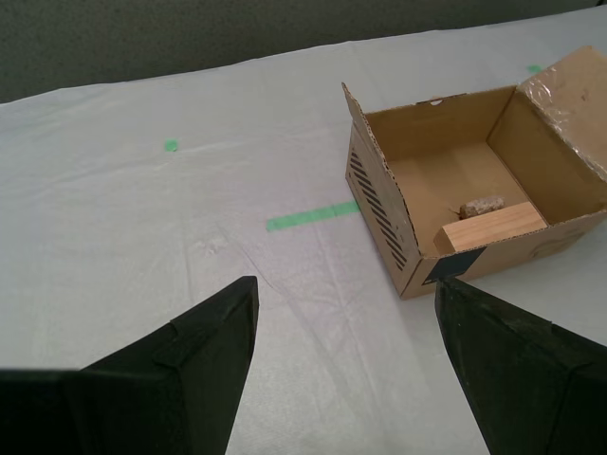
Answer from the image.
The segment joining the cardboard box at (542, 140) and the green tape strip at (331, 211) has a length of 27.6cm.
